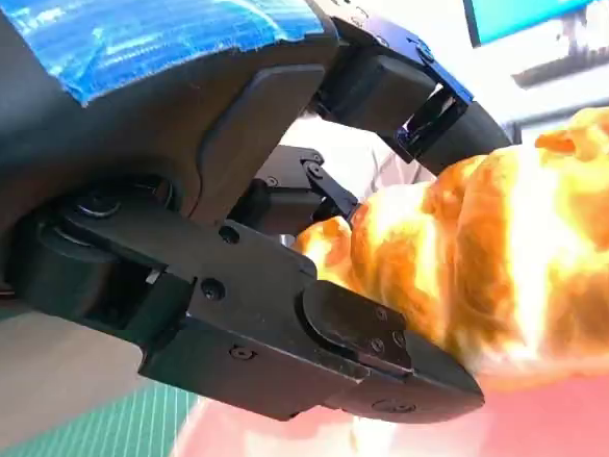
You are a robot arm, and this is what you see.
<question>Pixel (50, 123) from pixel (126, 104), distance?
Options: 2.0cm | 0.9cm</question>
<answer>0.9cm</answer>
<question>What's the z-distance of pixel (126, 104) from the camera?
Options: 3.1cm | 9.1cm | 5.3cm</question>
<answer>5.3cm</answer>
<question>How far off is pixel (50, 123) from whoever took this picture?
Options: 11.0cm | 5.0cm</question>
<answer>5.0cm</answer>
